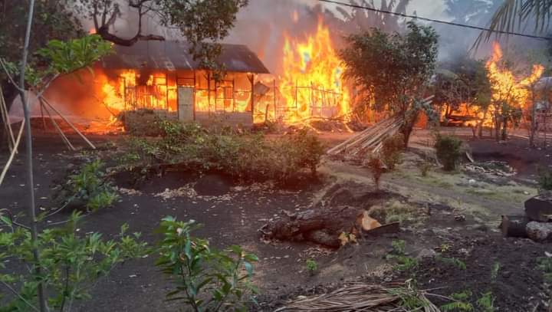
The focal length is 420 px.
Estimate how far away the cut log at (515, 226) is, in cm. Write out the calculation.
Endpoints: (499, 226), (526, 226)
Real size ≈ 36.2 cm
Size in pixels = 526 − 499 = 27 px
Distance = focal length × real size ÷ size in pixels = 420 × 36.2 ÷ 27 = 563.1 cm
